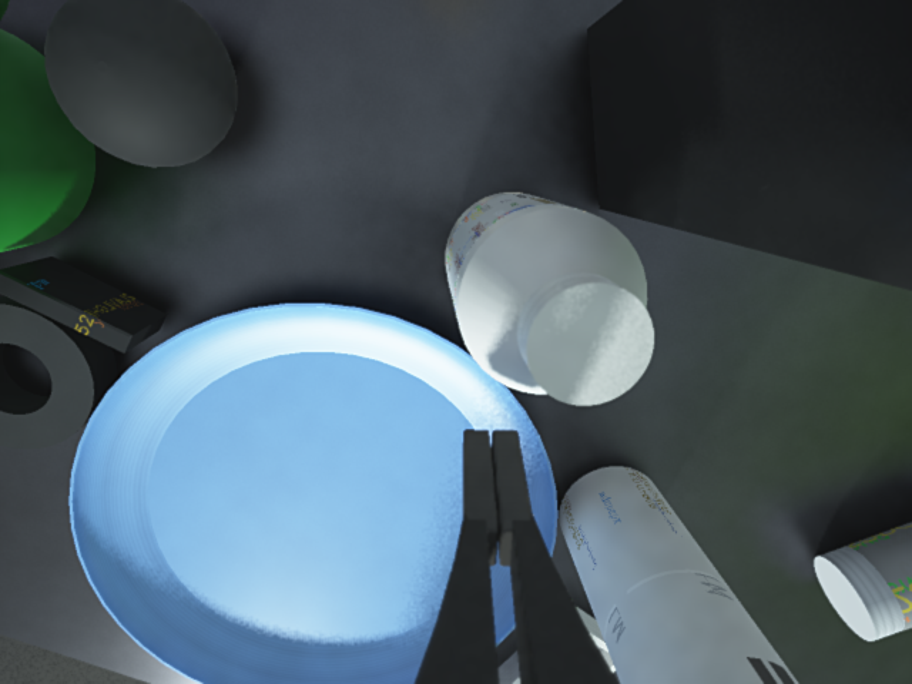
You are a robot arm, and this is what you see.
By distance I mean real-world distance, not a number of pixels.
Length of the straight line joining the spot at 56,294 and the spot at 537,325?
19 cm.
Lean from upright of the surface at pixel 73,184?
1°.
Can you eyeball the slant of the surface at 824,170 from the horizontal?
90°.
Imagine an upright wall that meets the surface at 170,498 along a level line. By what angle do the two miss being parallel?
90°.
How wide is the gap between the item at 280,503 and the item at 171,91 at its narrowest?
6 cm.
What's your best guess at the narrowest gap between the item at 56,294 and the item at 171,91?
6 cm.
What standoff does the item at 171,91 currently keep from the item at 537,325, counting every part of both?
9 cm.
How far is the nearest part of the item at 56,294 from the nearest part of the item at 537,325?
12 cm.
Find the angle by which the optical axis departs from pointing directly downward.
19°.
